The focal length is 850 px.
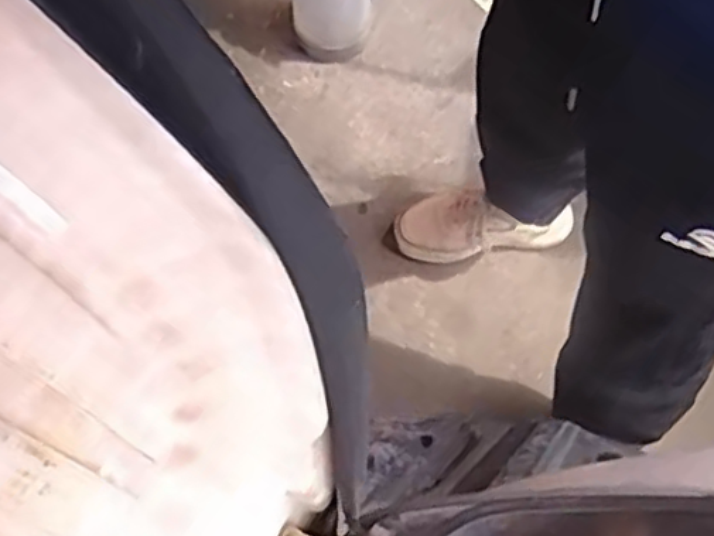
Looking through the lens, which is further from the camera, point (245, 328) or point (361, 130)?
point (361, 130)

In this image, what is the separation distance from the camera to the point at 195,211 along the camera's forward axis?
35.8 centimetres

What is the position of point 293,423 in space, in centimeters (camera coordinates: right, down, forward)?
(-3.4, 8.4, 45.9)

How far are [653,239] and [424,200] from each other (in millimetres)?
704

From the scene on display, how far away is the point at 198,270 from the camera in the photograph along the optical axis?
383 mm

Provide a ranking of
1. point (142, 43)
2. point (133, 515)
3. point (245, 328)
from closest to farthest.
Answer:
point (142, 43), point (245, 328), point (133, 515)

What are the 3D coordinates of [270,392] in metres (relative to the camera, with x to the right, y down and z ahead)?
(-0.045, 0.065, 0.442)

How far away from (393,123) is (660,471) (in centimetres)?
83.8

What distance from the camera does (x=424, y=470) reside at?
76.9cm

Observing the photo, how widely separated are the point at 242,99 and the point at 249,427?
194 mm

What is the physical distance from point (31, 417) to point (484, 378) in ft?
2.915

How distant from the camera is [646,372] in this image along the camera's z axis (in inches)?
29.74

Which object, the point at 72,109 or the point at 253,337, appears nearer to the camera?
the point at 72,109

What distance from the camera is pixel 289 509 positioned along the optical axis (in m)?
0.510

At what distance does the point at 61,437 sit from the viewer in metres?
0.386

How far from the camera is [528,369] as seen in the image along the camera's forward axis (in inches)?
46.43

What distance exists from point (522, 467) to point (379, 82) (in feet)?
2.603

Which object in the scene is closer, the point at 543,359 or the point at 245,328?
the point at 245,328

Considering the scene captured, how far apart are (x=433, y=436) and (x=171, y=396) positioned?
39.1 centimetres

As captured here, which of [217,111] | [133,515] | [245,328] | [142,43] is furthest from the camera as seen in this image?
[133,515]

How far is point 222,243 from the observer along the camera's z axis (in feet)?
1.228

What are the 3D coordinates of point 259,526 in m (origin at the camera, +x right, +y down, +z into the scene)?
(-0.057, 0.153, 0.502)

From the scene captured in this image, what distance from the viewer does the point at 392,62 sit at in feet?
4.501
